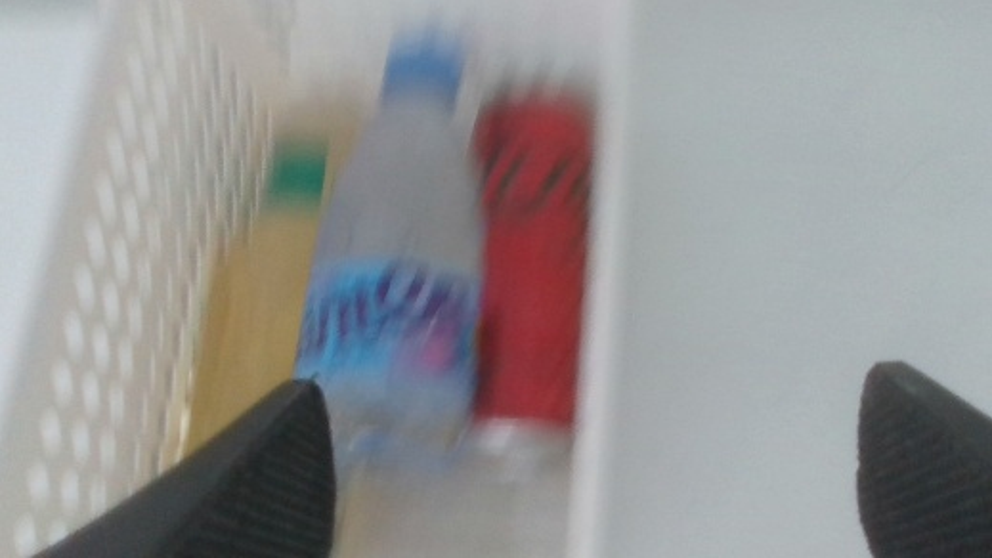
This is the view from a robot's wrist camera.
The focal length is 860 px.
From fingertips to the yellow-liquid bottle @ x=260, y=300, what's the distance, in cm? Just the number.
28.1

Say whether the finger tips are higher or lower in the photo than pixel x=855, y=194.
lower

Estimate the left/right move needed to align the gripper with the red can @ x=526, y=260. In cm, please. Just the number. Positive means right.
-1.9

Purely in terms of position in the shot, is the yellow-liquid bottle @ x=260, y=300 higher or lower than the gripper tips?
higher

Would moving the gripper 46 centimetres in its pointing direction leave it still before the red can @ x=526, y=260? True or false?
false

